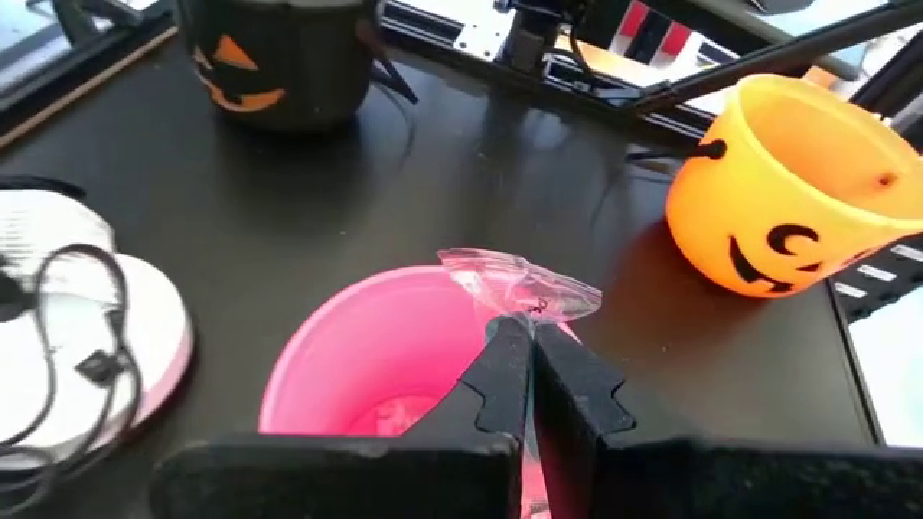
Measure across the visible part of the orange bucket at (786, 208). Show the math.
Physical span ≈ 19.1 cm
Edges: (741, 291), (861, 109)
Span in pixels = sqrt((861 - 741)^2 + (291 - 109)^2) = 218 px
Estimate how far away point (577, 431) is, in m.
0.067
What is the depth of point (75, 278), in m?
0.252
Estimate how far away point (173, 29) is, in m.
0.473
